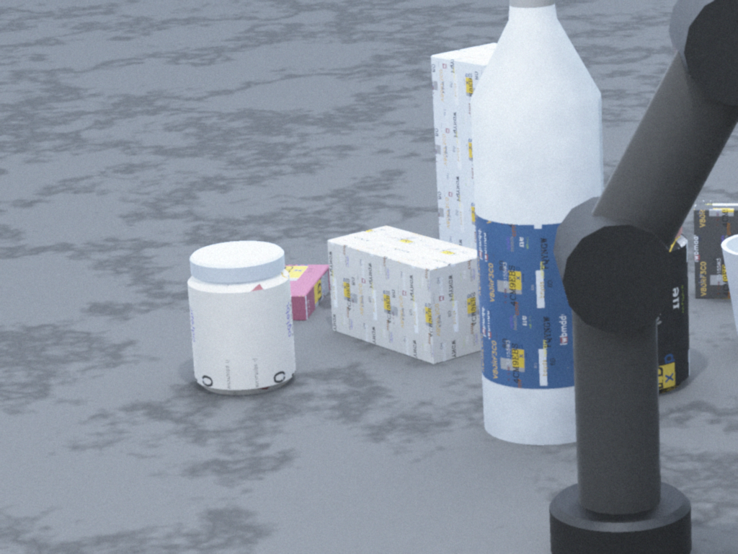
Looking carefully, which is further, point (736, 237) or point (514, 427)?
point (736, 237)

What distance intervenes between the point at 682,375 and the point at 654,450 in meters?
0.326

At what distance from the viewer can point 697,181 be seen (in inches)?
53.70

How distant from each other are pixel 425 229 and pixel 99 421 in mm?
561

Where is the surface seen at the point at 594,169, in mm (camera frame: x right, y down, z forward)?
(150, -72, 1603)

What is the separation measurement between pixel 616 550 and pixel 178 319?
0.663m

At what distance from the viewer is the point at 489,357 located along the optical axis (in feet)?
5.392

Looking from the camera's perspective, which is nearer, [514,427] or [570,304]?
[570,304]

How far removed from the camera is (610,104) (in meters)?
2.712

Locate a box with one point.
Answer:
(406, 293)

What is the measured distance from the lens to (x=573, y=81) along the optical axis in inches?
62.41

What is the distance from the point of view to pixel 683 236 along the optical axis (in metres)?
1.724

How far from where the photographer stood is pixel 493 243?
5.295 ft

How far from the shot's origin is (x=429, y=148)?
254.4 cm

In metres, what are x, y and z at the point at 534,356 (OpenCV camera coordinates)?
(0.112, 0.054, 1.620)

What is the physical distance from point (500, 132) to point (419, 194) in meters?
0.765

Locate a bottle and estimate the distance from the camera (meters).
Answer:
[522,217], 1.596 meters

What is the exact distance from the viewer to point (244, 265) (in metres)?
1.749

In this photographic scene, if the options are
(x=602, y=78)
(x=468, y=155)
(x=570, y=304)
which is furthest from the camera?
(x=602, y=78)
